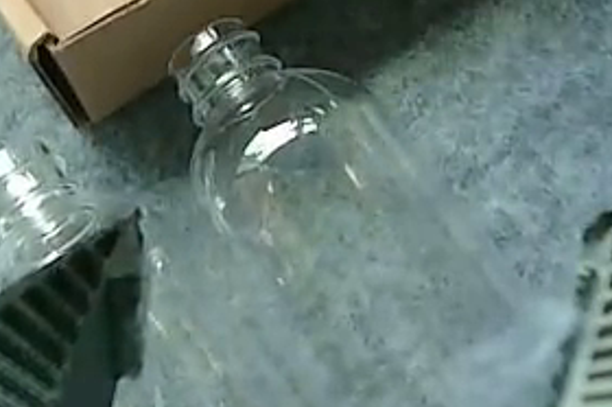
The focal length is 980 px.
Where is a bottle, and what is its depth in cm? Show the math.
Position in the image: (363, 289)
Edges: (280, 372), (466, 230)
Size in the image = sqrt((466 - 280)^2 + (372 - 230)^2) = 234 px
Real size ≈ 4.6 cm
Depth = focal length * real size / size in the image = 980 * 4.6 / 234 = 19.3 cm
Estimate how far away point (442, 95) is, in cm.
20.6
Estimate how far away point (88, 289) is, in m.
0.119
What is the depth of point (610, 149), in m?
0.197
